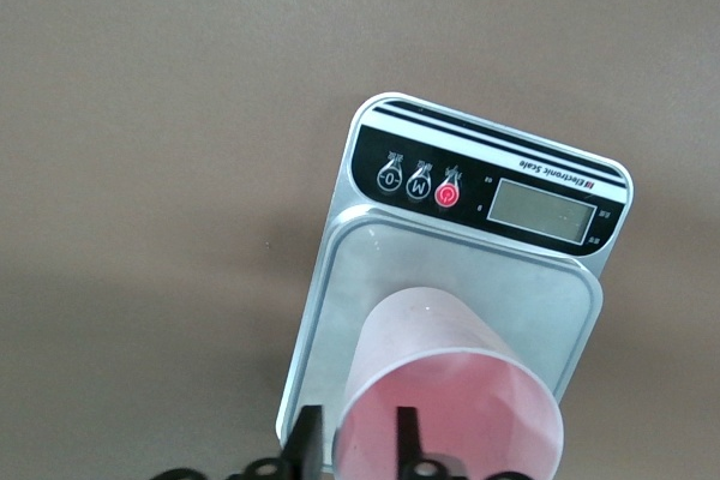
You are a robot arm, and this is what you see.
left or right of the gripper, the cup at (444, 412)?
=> right
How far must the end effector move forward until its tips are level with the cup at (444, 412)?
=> about 5.5 cm
